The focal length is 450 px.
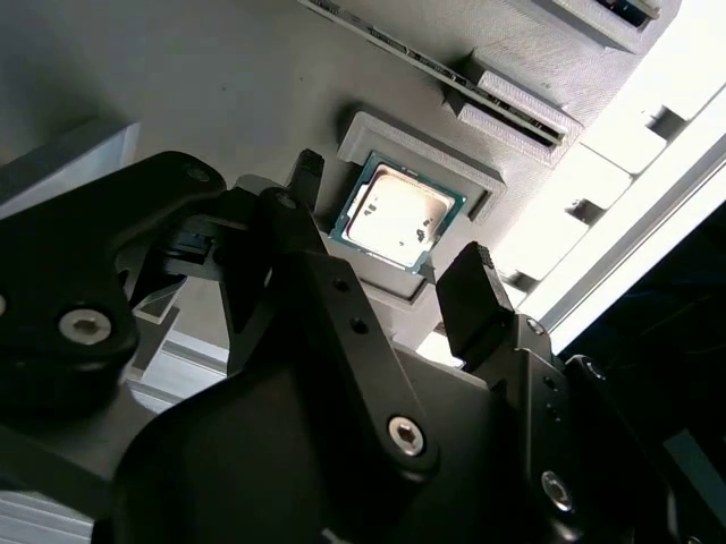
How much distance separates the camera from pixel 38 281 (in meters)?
0.063

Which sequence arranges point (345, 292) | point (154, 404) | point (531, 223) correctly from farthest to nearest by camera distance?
point (154, 404)
point (531, 223)
point (345, 292)

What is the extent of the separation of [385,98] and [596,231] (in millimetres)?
105

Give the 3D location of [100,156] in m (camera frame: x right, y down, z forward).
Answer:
(-0.086, -0.037, 0.146)

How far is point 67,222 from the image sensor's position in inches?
2.94

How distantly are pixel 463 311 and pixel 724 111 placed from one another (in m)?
0.119

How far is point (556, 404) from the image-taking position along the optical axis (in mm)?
90

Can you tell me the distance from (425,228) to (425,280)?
26mm

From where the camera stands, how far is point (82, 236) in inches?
2.90

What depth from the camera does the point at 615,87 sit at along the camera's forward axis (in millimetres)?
149

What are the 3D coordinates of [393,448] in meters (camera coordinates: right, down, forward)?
(0.004, 0.024, 0.061)

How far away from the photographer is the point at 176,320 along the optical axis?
20.7cm

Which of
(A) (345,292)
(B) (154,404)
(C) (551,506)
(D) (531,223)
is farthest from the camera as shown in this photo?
(B) (154,404)

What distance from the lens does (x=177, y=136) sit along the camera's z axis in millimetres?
163

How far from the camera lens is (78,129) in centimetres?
14.4

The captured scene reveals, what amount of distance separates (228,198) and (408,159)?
70 millimetres

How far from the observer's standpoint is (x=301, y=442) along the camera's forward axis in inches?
2.55

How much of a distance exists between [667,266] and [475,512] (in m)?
1.310

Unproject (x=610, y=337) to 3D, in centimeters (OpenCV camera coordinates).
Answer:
(71.9, 19.5, 128.5)

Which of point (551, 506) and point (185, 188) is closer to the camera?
point (551, 506)

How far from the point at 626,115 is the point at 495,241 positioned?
0.211ft

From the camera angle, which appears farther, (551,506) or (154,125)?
(154,125)

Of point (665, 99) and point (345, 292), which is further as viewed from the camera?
point (665, 99)
